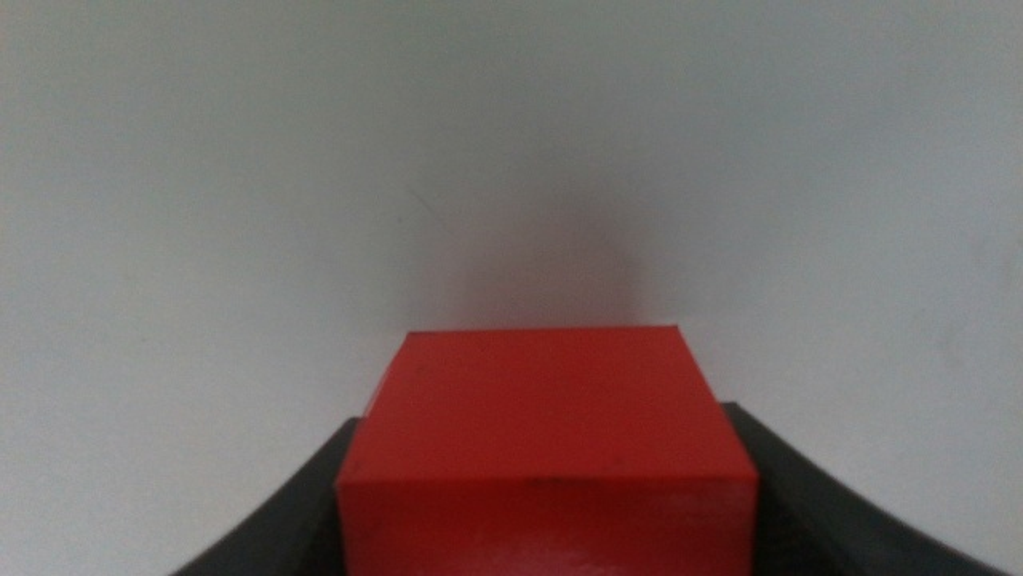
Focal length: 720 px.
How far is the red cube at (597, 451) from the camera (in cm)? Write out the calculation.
True span ~ 5.3 cm
Opposite edges: (349, 451), (744, 451)
Apparent span = 744 - 349 = 395 px
Distance = focal length * true span / apparent span = 720 * 5.3 / 395 = 9.7 cm
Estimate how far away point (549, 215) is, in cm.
13.2
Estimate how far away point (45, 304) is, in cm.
13.7
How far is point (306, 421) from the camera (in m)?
0.144
